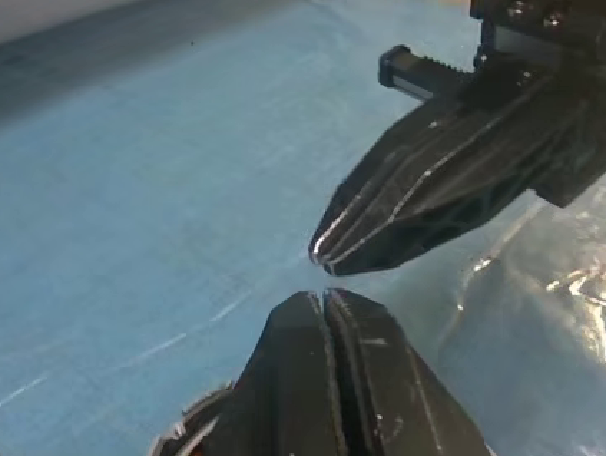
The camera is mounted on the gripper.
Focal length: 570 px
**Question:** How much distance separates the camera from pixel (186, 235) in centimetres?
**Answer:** Its depth is about 26.9 cm.

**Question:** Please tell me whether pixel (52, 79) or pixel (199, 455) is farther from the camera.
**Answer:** Pixel (52, 79) is further away.

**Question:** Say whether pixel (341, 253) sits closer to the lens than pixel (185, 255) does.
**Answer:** yes

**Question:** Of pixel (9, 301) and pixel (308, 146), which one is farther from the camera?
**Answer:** Pixel (308, 146) is further.

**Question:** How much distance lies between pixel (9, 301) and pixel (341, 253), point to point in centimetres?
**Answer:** About 17.2 cm apart.

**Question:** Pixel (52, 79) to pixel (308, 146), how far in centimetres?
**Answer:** About 24.3 cm apart.

